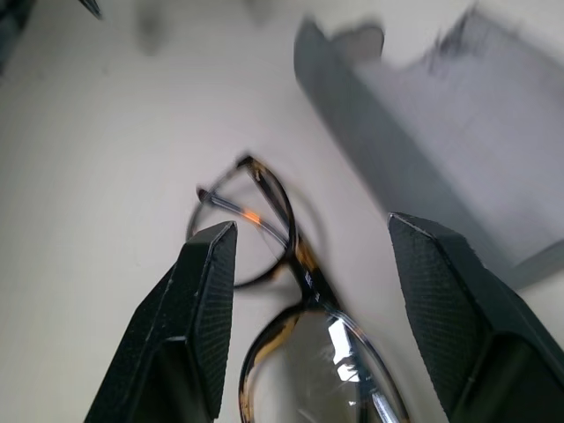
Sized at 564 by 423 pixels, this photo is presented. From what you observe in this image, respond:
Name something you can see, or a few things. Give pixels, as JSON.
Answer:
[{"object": "glasses", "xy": [291, 264]}]

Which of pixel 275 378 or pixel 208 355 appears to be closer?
pixel 208 355

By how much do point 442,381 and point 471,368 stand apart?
0.038 ft

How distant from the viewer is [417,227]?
0.084m

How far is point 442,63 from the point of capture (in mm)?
197

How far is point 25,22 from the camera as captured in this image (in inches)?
10.03

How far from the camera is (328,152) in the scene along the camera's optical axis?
0.184m

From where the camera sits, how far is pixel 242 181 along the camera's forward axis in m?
0.171

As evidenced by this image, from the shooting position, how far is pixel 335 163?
0.179 m

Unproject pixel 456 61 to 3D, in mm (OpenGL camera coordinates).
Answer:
(101, 84, -197)

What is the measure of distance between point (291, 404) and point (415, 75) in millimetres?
191

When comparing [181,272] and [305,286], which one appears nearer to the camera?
[181,272]

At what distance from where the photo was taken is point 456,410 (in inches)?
2.65

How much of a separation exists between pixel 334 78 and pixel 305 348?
0.389ft

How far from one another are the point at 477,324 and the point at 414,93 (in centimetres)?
18.6

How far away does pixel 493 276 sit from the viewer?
6.7cm

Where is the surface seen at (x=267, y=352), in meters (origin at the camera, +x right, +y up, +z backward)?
(-0.004, -0.051, -0.124)

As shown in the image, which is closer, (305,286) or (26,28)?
(305,286)
